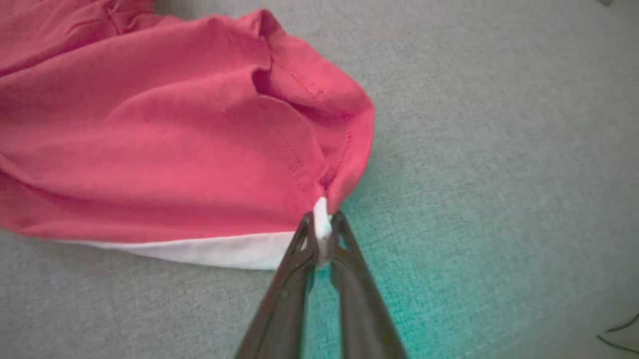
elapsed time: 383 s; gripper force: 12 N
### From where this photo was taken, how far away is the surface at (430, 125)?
The camera is 0.121 m from the surface at (430, 125).

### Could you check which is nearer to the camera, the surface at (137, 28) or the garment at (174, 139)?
The garment at (174, 139) is in front.

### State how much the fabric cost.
Can't tell from the photo.

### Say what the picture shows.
A gripper's dark fingers are at the white corner of a pinkish-red piece of fabric on a grey surface.

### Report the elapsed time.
383 s

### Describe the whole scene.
A piece of pinkish-red fabric with a white edge lies bunched up on a plain grey surface. Two dark gripper fingers reach in from the bottom and meet at a white corner of the fabric. A teal tint colours part of the surface at the lower right, and a thin dark line is visible near the right edge.

